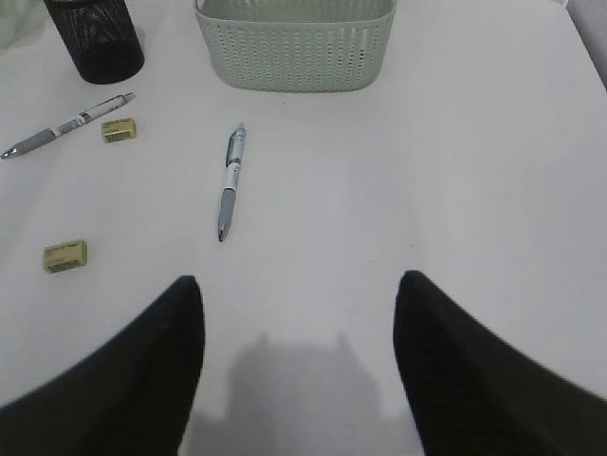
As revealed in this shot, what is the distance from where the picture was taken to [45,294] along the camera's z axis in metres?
0.376

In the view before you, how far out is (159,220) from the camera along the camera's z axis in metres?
0.415

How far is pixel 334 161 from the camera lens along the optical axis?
452mm

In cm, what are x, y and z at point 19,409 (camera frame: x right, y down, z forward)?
(-4.1, 2.8, 6.7)

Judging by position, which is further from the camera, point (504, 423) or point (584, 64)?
point (584, 64)

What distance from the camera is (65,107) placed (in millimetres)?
512

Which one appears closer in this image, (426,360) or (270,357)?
(426,360)

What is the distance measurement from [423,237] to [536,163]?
0.465 ft

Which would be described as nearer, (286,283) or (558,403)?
(558,403)

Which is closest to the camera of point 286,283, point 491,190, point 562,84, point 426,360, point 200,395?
point 426,360

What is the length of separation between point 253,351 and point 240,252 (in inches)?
3.39

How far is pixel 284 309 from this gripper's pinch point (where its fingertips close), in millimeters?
244

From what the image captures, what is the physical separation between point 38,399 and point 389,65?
1.730 ft

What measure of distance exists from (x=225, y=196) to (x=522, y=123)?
306 millimetres

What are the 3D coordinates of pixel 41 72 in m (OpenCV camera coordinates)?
(-0.311, -0.162, 0.552)

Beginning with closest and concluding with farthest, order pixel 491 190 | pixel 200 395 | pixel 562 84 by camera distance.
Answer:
pixel 200 395
pixel 491 190
pixel 562 84

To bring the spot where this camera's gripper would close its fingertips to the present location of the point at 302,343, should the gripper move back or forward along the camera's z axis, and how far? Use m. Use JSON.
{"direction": "forward", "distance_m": 0.222}

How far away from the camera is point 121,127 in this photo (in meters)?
0.475

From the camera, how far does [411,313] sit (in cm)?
10.6

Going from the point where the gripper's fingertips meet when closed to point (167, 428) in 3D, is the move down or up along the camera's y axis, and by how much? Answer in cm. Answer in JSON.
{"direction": "down", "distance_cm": 1.8}

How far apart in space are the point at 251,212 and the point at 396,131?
173 mm

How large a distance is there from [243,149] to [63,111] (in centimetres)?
21.1

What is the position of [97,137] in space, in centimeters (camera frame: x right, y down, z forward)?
(-21.5, -7.5, 48.3)

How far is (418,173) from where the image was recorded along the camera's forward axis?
0.439 m

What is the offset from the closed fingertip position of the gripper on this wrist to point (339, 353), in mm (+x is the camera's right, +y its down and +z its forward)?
(25, 78, 216)

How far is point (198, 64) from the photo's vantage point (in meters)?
0.552

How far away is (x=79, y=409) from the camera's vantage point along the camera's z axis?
67mm
